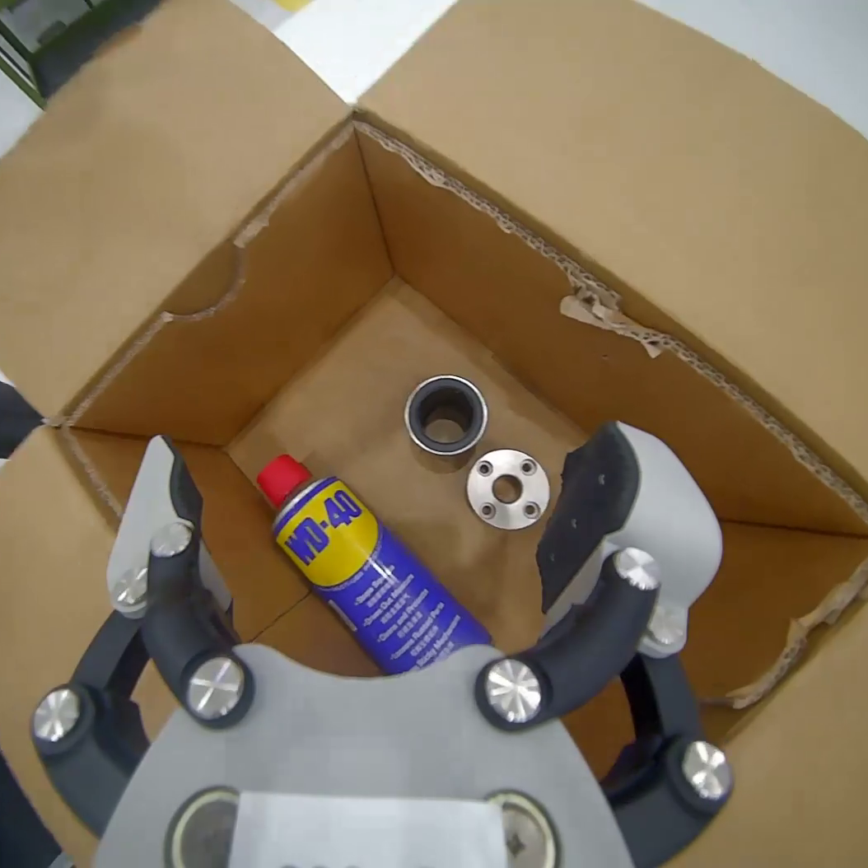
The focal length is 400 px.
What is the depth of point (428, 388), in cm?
24.9
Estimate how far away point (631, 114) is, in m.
0.160
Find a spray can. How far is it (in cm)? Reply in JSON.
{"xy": [405, 618], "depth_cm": 23.9}
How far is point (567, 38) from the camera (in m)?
0.171
